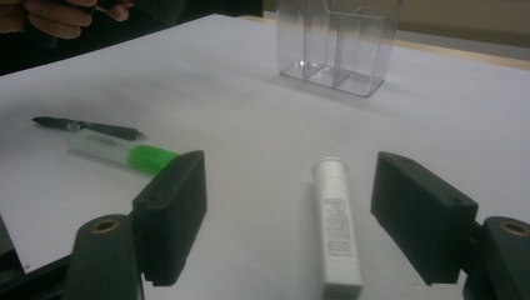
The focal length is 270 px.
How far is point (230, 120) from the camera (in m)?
0.290
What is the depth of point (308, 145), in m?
0.250
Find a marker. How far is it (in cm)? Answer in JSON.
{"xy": [121, 153], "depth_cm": 23.8}
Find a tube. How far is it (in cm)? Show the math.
Location: (338, 231)
Edge pixels: (318, 231), (353, 228)
Size in the image = sqrt((353 - 318)^2 + (231 - 228)^2) = 35 px
Actual size: about 2.0 cm
Distance from the camera = focal length * actual size / size in the image = 270 * 2.0 / 35 = 15.4 cm
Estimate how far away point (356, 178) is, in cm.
21.5
